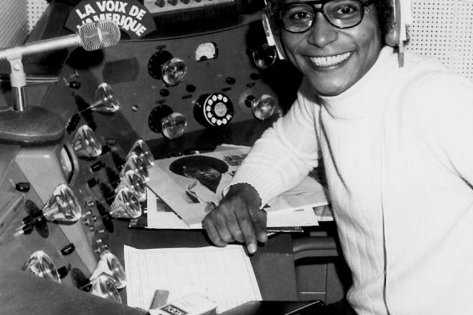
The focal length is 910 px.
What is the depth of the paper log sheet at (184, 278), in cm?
167.5
